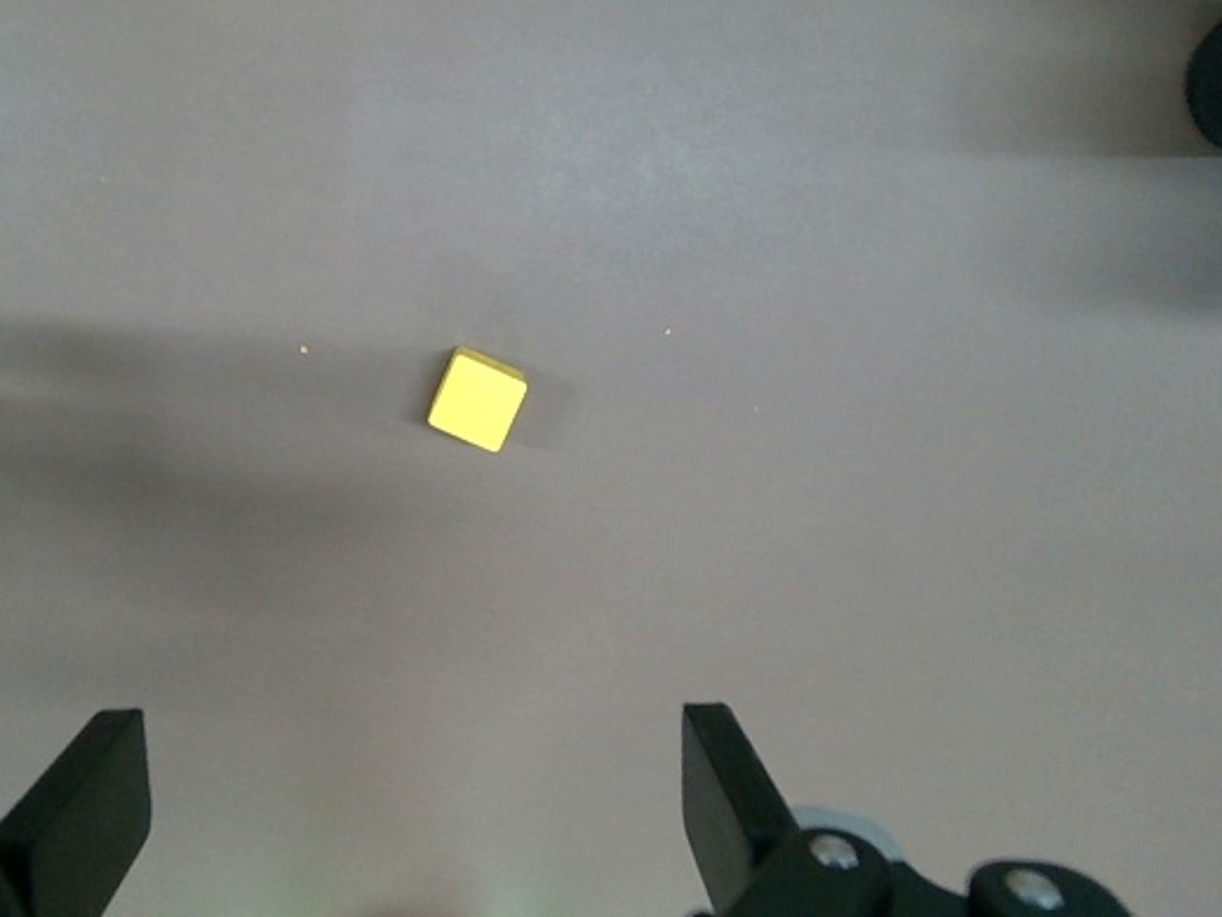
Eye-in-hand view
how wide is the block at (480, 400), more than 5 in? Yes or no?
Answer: No.
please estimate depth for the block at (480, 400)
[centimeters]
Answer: Estimated at 56.9 cm.
